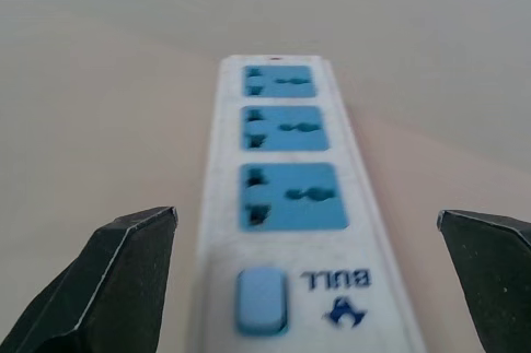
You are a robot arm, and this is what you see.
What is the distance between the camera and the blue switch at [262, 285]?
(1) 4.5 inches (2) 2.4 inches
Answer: 1
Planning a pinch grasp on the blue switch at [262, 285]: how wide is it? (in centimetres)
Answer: 1.3 centimetres.
